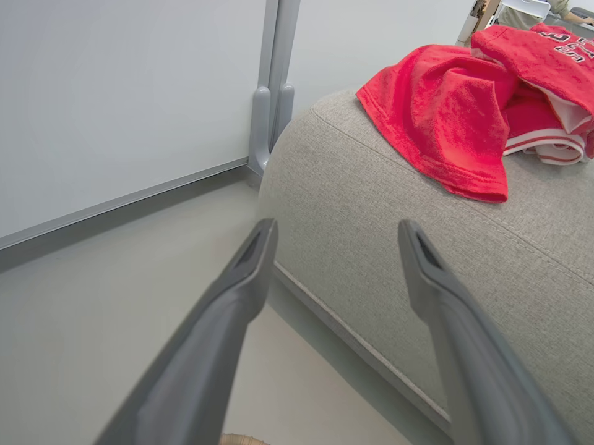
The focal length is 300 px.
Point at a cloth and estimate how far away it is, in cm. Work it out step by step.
Position in the image: (442, 99)
Endpoints: (488, 28), (554, 162)
Size in pixels = √((554 - 488)² + (162 - 28)²) = 149 px
Actual size ≈ 14.9 cm
Distance from the camera = focal length × actual size / size in pixels = 300 × 14.9 / 149 = 30.0 cm
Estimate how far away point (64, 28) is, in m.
0.322
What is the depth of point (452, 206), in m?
0.273
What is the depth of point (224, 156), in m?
0.630
